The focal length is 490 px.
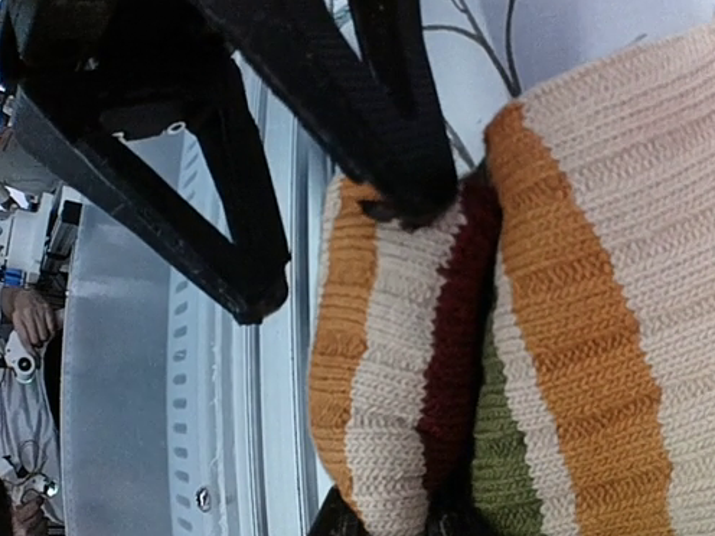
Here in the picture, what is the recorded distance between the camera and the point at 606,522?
0.061 metres

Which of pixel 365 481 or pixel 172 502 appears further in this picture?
pixel 172 502

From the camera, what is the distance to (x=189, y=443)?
7.68 inches

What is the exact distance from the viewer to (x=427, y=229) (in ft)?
0.261

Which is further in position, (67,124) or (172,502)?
(172,502)

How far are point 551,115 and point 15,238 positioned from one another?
942 millimetres

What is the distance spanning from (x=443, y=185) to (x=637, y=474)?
0.181 feet

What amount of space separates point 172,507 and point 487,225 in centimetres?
20.7

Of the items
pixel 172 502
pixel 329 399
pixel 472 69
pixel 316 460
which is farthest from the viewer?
pixel 172 502

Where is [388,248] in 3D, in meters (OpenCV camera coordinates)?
(0.005, -0.003, 0.081)

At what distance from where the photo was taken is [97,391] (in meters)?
0.349

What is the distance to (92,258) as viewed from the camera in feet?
1.419

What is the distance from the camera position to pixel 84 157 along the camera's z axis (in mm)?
91

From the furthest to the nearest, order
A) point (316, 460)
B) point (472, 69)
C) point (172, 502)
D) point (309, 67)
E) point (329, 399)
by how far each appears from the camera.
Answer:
point (172, 502) → point (316, 460) → point (472, 69) → point (329, 399) → point (309, 67)

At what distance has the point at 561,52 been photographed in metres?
0.093

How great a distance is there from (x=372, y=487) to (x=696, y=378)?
0.052 meters

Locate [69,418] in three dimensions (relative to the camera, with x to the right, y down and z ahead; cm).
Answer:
(-30.9, 16.2, 45.0)

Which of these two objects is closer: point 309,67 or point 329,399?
point 309,67

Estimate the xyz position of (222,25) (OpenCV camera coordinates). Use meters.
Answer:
(-0.020, -0.034, 0.062)

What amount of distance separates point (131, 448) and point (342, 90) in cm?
27.3

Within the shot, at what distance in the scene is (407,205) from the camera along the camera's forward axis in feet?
0.243

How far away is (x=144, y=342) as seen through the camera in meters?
0.258

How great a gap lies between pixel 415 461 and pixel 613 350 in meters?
0.036
